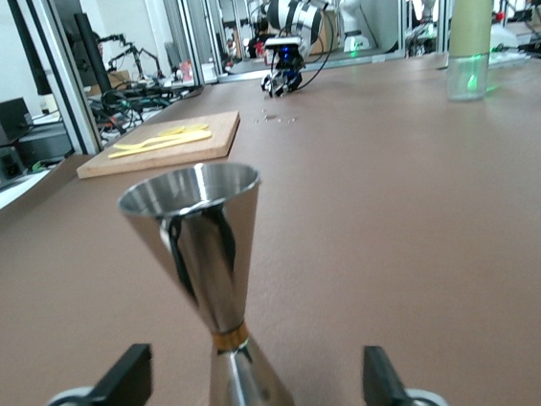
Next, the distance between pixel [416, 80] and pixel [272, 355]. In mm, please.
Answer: 1055
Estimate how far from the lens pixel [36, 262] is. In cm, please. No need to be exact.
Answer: 35
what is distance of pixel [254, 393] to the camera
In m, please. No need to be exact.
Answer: 0.15
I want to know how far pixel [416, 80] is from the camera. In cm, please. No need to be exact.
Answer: 106
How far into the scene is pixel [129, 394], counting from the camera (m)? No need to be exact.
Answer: 0.13
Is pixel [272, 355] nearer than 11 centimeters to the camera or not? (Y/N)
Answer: N.
